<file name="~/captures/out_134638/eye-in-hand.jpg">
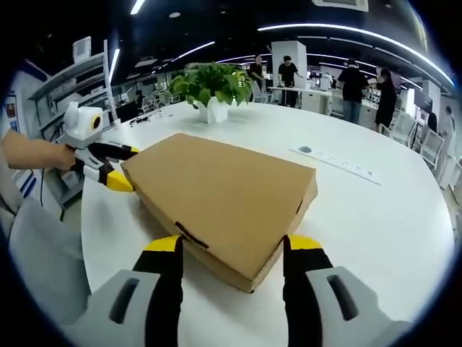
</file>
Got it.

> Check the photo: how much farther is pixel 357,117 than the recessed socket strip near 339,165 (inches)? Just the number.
56.5
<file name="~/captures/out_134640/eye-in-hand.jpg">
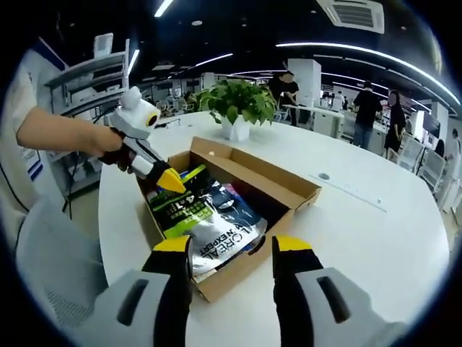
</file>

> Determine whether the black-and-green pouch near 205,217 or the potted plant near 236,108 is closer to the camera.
black-and-green pouch
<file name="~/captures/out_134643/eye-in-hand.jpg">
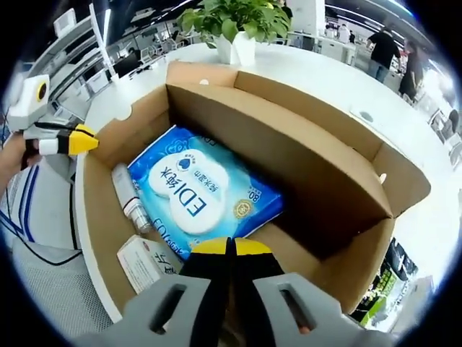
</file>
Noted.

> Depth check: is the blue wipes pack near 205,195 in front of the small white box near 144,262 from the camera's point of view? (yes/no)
No
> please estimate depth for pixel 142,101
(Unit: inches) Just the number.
6.9
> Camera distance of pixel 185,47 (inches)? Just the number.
43.1
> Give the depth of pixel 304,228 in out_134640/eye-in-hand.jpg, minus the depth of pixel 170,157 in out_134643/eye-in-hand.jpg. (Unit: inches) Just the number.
3.4
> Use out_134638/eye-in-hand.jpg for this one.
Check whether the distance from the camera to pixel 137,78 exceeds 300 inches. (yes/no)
No
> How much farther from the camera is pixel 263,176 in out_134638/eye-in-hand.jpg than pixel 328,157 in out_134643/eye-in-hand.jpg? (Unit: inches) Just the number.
3.3
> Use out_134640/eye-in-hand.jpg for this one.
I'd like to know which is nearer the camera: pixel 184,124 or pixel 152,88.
pixel 184,124
